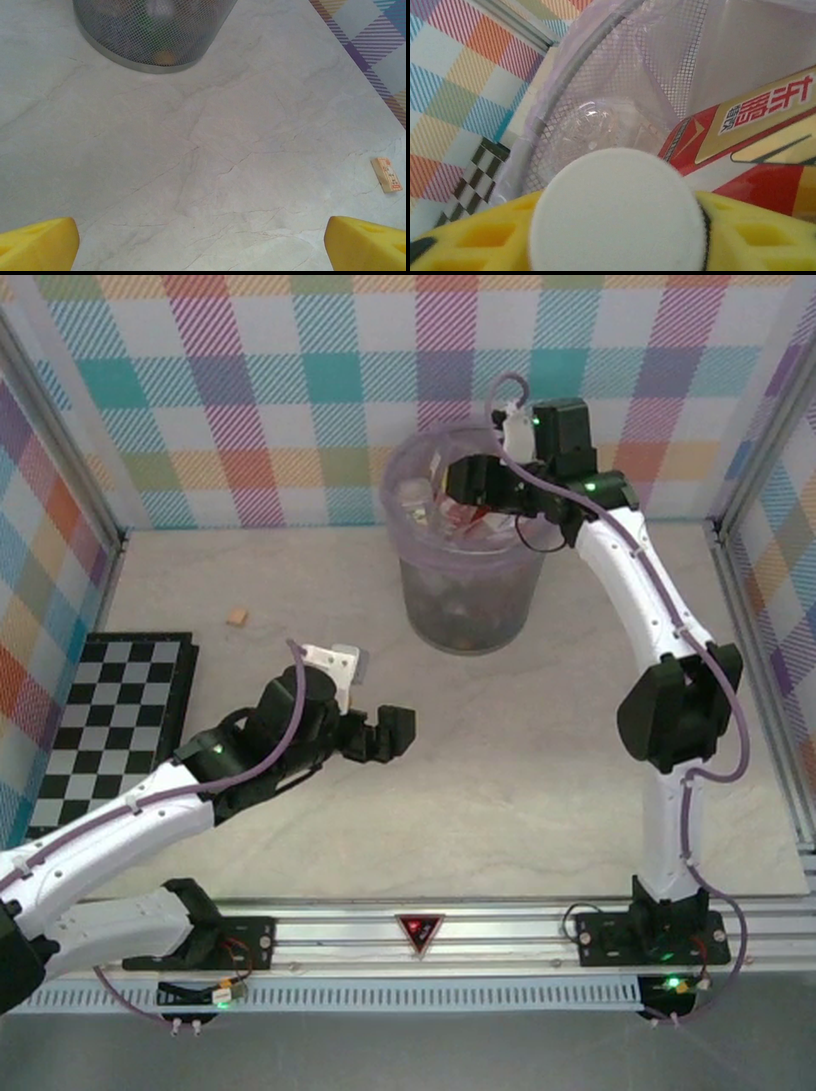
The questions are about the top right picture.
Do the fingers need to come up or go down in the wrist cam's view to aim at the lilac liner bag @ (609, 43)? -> up
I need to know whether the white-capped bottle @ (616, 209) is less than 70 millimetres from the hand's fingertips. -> yes
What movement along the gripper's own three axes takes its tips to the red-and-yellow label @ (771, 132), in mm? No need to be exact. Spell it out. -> forty-eight millimetres to the right, twenty millimetres up and twelve millimetres forward
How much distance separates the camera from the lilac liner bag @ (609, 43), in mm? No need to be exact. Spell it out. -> one hundred sixty-seven millimetres
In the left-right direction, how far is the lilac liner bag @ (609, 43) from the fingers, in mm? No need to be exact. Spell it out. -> eight millimetres to the left
